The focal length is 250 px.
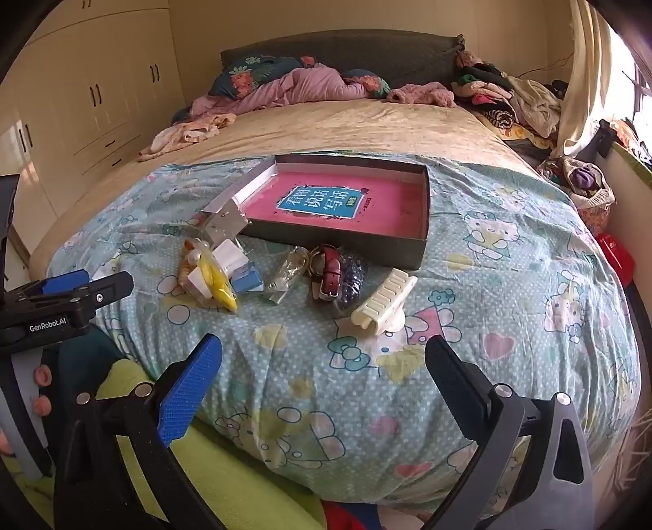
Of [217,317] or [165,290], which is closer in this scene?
[217,317]

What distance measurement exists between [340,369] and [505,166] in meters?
0.663

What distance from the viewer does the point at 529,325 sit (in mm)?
192

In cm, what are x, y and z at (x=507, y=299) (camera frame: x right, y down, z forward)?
(19.9, 3.4, 21.6)

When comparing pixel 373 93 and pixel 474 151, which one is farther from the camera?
pixel 373 93

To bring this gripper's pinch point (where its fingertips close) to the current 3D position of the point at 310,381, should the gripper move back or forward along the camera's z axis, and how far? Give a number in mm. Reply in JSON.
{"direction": "forward", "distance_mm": 69}

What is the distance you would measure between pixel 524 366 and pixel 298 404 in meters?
0.212

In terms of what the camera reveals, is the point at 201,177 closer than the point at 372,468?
No

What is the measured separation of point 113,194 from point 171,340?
790 millimetres

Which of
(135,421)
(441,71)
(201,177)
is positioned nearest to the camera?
(135,421)

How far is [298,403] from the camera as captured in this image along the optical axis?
0.619 ft

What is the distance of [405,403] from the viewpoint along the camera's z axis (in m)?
0.178

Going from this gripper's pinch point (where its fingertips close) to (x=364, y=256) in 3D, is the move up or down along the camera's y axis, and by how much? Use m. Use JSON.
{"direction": "up", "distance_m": 0.050}

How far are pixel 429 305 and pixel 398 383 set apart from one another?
91mm

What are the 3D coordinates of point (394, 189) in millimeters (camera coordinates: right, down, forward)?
(119, -132, 396)

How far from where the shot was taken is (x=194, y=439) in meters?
0.189

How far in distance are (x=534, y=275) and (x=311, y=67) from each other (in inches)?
77.44

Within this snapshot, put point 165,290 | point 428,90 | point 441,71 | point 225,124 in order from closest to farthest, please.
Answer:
point 165,290, point 225,124, point 428,90, point 441,71

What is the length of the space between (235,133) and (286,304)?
89.6 centimetres

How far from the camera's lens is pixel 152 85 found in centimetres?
160.1

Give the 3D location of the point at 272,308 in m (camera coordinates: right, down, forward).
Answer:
(-0.053, 0.041, 0.251)

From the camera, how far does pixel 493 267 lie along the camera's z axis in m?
0.252

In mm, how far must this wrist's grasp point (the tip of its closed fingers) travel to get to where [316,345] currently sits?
96

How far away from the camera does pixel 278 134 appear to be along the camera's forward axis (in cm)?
74.2

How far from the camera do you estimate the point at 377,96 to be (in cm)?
129.0

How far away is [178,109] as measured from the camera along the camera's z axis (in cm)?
210.2

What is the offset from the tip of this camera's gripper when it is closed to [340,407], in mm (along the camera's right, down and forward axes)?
(12, 77, 52)
